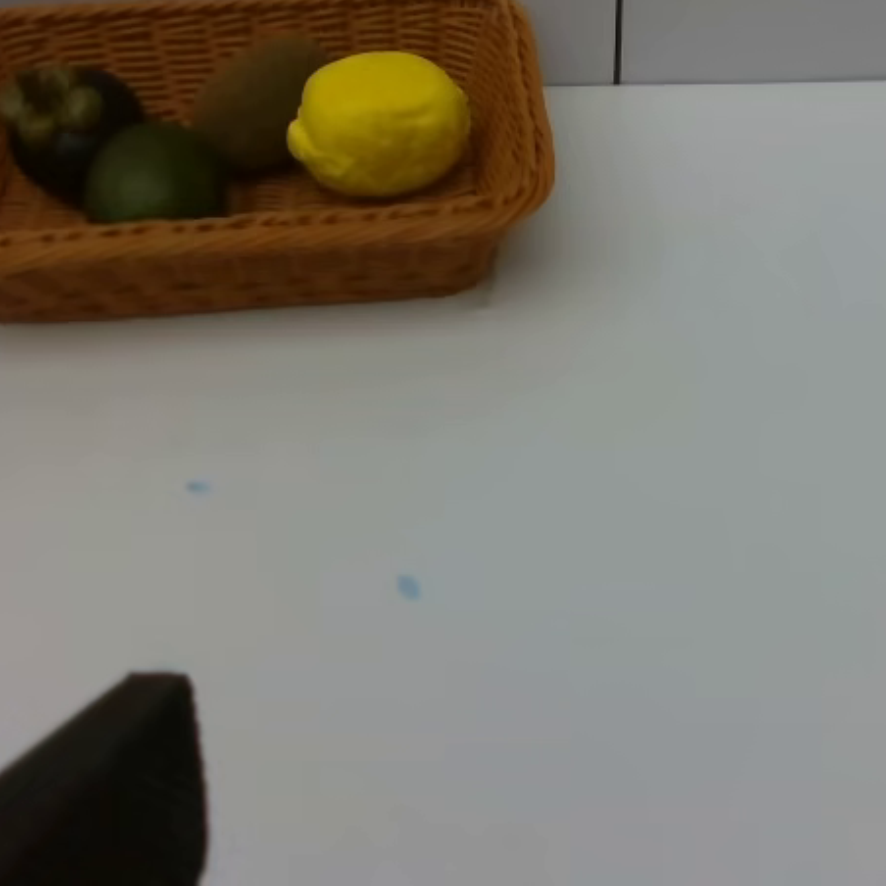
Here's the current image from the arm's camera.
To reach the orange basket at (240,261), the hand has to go left.
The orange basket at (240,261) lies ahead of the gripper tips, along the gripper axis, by 393 mm.
